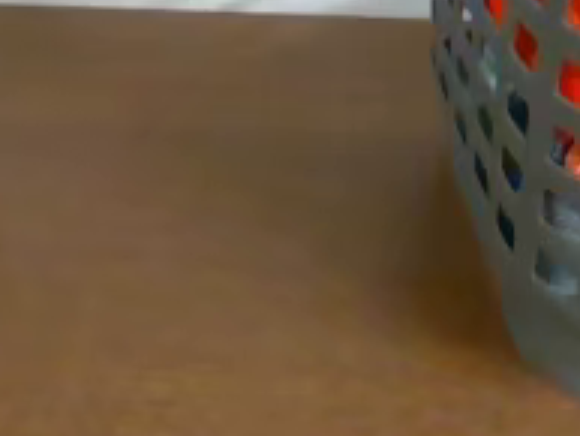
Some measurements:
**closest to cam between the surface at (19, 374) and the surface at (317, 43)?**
The surface at (19, 374)

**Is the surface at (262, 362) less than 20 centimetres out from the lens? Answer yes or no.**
No

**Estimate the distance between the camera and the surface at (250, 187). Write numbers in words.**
Forty-five centimetres

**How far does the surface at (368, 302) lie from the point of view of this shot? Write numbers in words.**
Thirty-nine centimetres

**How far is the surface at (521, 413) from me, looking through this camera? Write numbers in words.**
Thirty-five centimetres

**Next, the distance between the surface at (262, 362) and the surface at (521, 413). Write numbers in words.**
Nine centimetres

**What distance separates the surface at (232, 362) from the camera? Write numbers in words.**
Thirty-six centimetres

